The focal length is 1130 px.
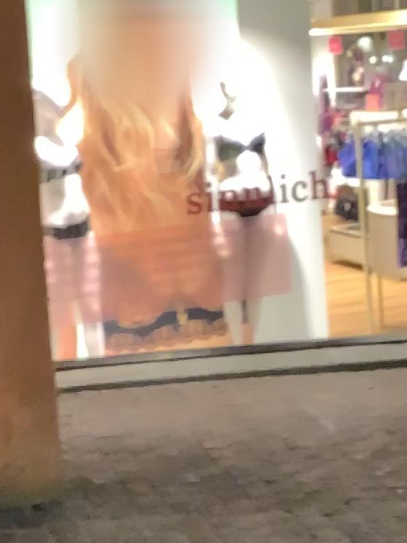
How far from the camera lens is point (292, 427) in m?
4.88

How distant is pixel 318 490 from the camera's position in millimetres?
4183

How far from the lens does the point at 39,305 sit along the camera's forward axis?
3946 millimetres

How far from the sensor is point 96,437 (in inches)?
182

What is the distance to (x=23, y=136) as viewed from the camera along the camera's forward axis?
12.5ft

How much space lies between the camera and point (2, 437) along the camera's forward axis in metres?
3.94

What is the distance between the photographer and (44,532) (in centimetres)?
372
